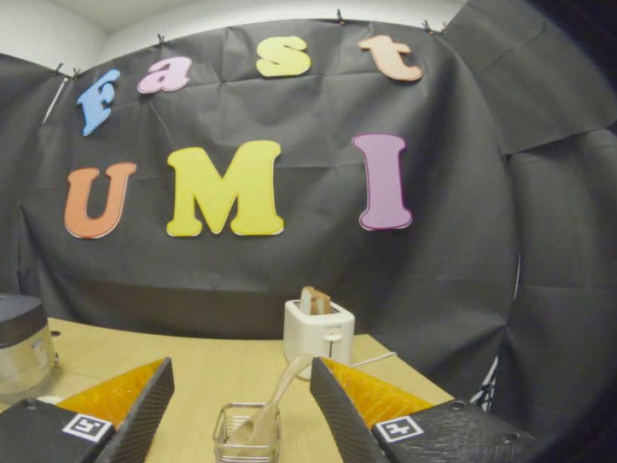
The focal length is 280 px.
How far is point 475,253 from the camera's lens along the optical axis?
28.18 inches

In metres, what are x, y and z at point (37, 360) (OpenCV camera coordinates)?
(-0.458, 0.251, 0.263)

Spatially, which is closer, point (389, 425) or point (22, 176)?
point (389, 425)

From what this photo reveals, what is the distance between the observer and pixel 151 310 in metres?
0.743

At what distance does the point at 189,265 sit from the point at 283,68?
82.3 cm

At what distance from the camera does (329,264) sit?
76.5 cm

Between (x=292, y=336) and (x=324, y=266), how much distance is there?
250 millimetres

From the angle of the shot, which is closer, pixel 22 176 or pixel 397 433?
pixel 397 433

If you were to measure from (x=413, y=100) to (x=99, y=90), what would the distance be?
1.319 m

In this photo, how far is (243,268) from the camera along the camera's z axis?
757mm

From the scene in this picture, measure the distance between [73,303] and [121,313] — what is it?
0.252 m

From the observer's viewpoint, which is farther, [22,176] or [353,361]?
[22,176]

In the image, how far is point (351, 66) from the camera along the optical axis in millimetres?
822

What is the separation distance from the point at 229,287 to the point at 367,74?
2.939ft

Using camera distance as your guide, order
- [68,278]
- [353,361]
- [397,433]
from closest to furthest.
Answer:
1. [397,433]
2. [353,361]
3. [68,278]

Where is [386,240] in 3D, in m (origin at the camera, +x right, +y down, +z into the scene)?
(0.216, 0.023, 0.761)

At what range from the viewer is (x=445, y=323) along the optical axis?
71.0 cm

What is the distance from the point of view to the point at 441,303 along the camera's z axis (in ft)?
2.364

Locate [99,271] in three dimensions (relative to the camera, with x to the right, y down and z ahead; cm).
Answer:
(-70.0, 13.9, 75.5)

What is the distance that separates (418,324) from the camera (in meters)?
0.725

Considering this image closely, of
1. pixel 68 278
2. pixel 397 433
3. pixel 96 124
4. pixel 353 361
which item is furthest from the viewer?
pixel 96 124

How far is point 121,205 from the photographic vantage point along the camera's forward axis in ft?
2.639

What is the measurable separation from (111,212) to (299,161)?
66.2 centimetres
